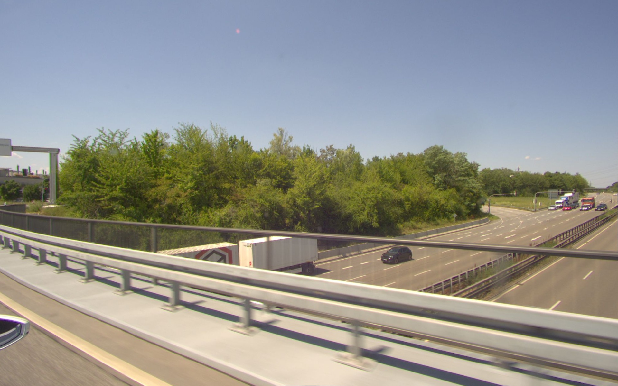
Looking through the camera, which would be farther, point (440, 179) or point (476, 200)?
point (476, 200)

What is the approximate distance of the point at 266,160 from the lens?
4323cm

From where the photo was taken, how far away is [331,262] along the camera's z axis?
37432mm

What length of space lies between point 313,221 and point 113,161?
81.6 ft

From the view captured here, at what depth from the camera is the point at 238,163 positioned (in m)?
42.2

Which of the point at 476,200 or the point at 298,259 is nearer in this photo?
the point at 298,259

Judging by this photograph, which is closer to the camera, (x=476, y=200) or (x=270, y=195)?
(x=270, y=195)

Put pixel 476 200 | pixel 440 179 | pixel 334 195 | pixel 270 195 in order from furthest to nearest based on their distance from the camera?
1. pixel 476 200
2. pixel 440 179
3. pixel 334 195
4. pixel 270 195

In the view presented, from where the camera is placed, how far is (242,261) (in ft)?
88.1

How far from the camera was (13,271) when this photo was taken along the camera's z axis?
659 centimetres

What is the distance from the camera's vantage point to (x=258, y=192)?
120ft

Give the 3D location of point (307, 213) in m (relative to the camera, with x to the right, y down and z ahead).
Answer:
(-0.20, 1.79, 40.82)

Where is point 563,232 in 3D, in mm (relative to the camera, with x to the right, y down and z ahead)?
(43342, 5479, 53943)

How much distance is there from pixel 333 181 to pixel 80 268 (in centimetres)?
3693

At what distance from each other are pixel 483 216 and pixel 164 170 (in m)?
73.4

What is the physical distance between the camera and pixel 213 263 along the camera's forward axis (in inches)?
994

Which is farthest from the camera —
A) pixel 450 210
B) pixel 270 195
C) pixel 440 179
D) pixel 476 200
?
pixel 476 200

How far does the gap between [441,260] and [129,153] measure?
3661 centimetres

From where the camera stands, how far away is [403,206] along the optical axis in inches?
2171

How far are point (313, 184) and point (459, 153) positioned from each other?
54212 mm

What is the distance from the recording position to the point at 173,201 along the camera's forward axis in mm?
32457

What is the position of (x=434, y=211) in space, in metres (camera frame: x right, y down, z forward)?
(23.86, 2.36, 60.45)

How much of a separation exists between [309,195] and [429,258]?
16.4 m
